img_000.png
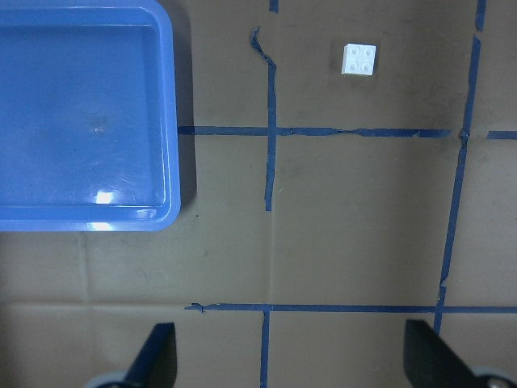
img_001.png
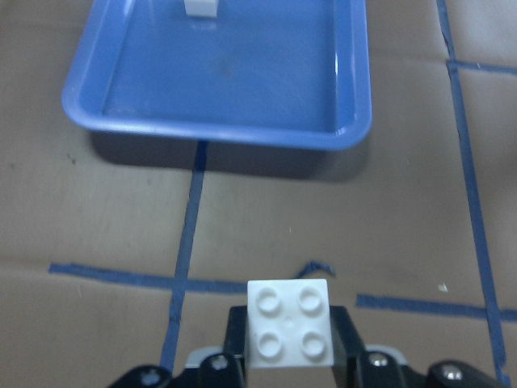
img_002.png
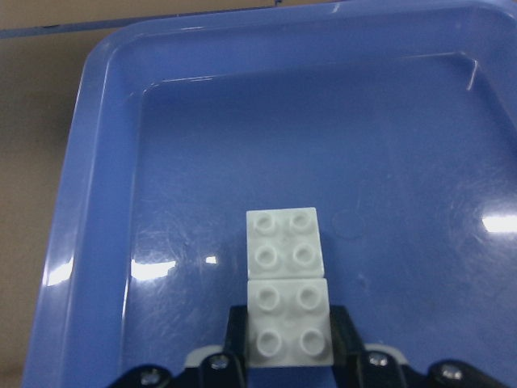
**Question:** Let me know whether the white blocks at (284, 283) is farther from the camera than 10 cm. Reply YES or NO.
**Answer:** YES

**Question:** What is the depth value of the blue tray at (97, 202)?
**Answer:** The depth of the blue tray at (97, 202) is 17.7 cm.

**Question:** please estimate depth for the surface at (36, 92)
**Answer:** The range from the camera to the surface at (36, 92) is 25.0 cm.

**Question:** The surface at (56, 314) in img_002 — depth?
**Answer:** The surface at (56, 314) in img_002 sits 14.3 cm from the camera.

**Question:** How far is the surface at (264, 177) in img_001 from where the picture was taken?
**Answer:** Measured from the camera, the surface at (264, 177) in img_001 is 32.6 cm away.

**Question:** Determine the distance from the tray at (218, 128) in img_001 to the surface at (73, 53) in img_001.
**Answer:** The actual distance between the tray at (218, 128) in img_001 and the surface at (73, 53) in img_001 is close to 19.4 cm.

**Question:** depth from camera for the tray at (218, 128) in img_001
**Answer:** From the lens, the tray at (218, 128) in img_001 is about 30.8 cm away.

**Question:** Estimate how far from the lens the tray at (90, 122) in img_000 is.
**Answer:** The z-distance from the camera to the tray at (90, 122) in img_000 is 46.2 cm.

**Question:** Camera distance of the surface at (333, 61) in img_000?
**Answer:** The camera depth at the surface at (333, 61) in img_000 is 44.4 cm.

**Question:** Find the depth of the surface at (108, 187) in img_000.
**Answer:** The z-distance from the camera to the surface at (108, 187) in img_000 is 48.0 cm.

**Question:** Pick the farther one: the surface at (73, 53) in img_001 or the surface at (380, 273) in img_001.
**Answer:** Comparing the surface at (380, 273) in img_001 and the surface at (73, 53) in img_001, the more distant object is the surface at (73, 53) in img_001.

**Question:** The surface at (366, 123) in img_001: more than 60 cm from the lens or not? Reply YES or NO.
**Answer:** NO

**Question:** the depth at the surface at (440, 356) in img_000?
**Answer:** The distance between the lens and the surface at (440, 356) in img_000 is 11.6 cm.

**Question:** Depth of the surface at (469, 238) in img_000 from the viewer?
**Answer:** Measured from the camera, the surface at (469, 238) in img_000 is 49.5 cm away.

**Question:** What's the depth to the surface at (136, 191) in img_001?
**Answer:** The distance from the camera to the surface at (136, 191) in img_001 is 31.8 cm.

